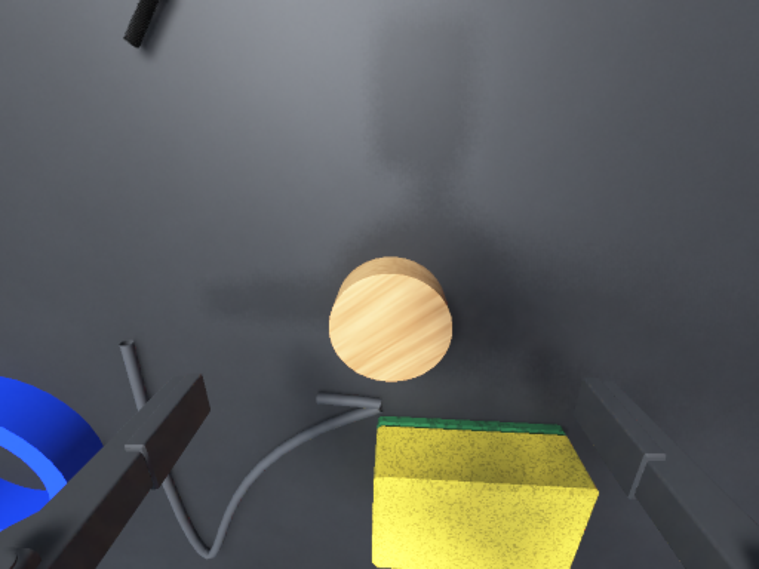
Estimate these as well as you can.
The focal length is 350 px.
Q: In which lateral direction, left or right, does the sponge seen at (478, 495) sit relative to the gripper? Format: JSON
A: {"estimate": "right"}
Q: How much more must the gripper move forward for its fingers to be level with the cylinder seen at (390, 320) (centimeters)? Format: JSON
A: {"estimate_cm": 4.2}
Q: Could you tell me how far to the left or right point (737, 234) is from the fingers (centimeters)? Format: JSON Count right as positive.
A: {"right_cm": 13.9}
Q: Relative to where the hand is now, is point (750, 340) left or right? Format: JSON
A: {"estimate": "right"}
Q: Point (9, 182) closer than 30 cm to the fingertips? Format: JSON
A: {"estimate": true}
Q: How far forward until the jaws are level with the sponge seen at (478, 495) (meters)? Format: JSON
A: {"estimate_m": 0.024}
